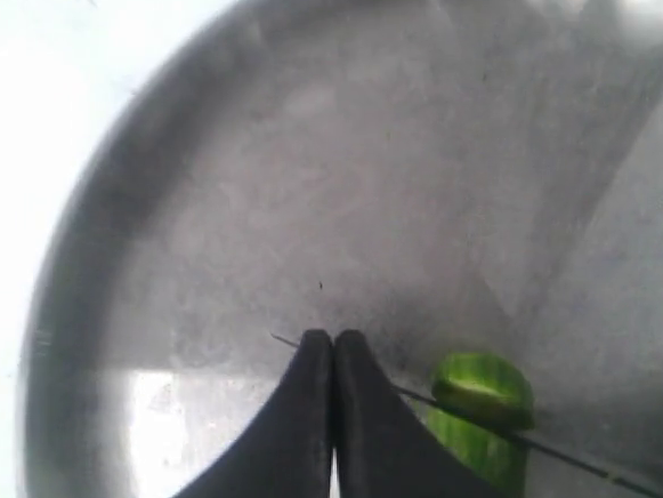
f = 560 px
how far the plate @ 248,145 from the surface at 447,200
roughly 6.2 cm
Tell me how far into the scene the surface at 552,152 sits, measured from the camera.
Approximately 16.0 cm.
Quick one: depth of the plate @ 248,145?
Maybe 16.8 cm.
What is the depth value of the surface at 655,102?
Roughly 15.6 cm.
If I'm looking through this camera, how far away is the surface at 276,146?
It's about 16.8 cm away.
